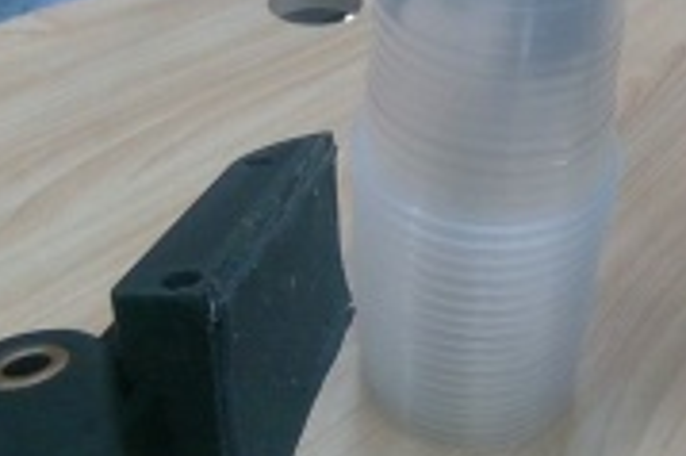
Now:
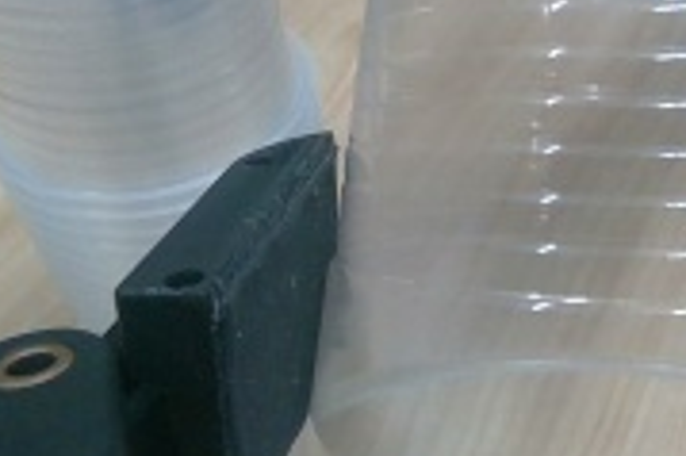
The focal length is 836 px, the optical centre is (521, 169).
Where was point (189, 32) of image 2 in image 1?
[551, 90]
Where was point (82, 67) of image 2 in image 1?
[464, 102]
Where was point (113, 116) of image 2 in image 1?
[472, 147]
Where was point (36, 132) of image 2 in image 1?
[404, 147]
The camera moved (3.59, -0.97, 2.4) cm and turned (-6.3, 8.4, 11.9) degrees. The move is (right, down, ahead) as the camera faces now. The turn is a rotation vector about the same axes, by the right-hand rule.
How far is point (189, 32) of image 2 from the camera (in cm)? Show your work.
In image 1: (551, 90)
Lens distortion: small
Without the rotation = (551, 90) rotated by (6.3, -8.4, -11.9) degrees = (401, 4)
Parallax in x = 401 - 189 = 212 px
Pixels from centre = 401 - 521 = -120 px
Depth = (focal length · move right - pixels from centre · move ahead) / parallax = (836 · 3.59 - (-120) · 2.4) / 212 = (3001.24 - (-288)) / 212 = 3289.24 / 212 = 15.5 cm
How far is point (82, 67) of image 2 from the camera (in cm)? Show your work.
In image 1: (464, 102)
Lens distortion: small
Without the rotation = (464, 102) rotated by (6.3, -8.4, -11.9) degrees = (315, 33)
Parallax in x = 315 - 82 = 233 px
Pixels from centre = 315 - 521 = -206 px
Depth = (focal length · move right - pixels from centre · move ahead) / parallax = (836 · 3.59 - (-206) · 2.4) / 233 = (3001.24 - (-494.4)) / 233 = 3495.64 / 233 = 15.0 cm
